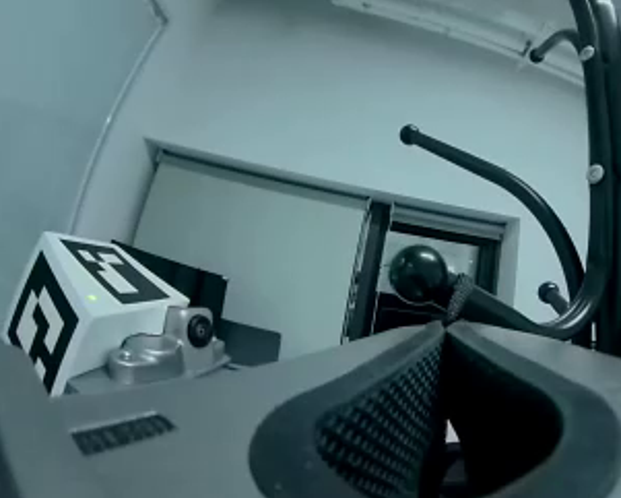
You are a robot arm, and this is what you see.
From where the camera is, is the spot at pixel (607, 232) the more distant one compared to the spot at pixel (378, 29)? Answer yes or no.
no
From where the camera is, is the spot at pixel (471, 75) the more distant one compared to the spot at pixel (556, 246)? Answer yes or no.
yes
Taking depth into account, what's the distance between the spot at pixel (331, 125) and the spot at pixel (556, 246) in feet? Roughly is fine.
6
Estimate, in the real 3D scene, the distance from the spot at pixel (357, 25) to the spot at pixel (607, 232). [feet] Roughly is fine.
7
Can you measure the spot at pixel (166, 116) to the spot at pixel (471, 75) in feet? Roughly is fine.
6
